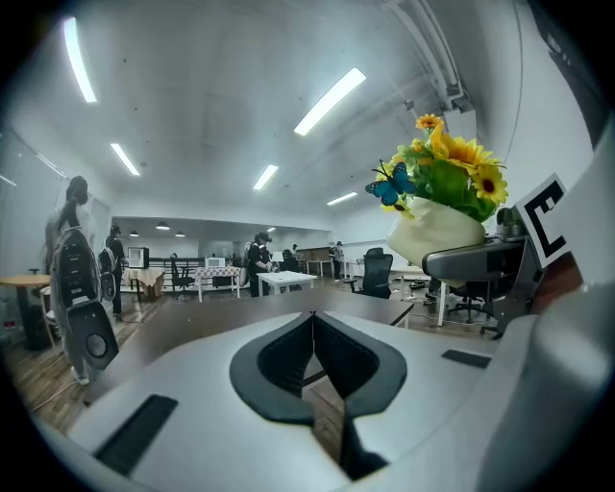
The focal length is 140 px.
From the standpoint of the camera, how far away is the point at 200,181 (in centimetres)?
334.9

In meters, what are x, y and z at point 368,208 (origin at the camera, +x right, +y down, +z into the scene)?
(2.195, -1.327, 5.028)

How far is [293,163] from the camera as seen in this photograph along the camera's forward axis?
3.379m

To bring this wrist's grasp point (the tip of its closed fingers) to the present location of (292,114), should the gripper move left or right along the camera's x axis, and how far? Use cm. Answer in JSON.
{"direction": "left", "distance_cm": 28.3}

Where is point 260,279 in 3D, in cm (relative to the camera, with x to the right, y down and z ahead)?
(-73.7, 54.2, 213.9)

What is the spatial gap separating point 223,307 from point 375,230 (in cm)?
502.9

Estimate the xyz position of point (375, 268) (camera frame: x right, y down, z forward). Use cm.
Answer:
(95.6, 35.4, 196.4)

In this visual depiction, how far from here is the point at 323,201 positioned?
220.30 inches

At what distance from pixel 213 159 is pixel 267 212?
7.441ft

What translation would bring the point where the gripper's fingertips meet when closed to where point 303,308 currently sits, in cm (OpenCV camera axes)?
(-3.8, 29.6, 62.9)

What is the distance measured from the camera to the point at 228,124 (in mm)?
2005

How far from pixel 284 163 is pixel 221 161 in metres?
1.604

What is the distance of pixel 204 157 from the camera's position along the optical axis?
269.6 cm

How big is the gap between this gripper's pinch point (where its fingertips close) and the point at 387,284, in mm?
1855

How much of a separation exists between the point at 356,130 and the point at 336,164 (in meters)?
1.167

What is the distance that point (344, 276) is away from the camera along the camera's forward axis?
525.2cm

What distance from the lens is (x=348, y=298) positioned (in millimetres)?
868

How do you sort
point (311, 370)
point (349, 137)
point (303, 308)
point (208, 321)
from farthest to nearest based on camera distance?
point (349, 137)
point (303, 308)
point (208, 321)
point (311, 370)

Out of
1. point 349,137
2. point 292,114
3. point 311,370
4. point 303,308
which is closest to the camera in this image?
point 311,370

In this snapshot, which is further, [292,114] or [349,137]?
[349,137]

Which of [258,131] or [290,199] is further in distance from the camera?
[290,199]

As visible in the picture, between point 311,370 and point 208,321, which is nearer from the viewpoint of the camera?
point 311,370

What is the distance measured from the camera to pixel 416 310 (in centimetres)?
197.5

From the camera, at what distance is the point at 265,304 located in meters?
0.815

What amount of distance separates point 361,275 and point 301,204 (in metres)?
3.414

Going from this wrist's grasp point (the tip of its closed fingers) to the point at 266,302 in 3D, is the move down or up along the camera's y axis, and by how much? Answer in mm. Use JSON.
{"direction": "down", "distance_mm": 312}

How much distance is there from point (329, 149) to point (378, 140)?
3.507ft
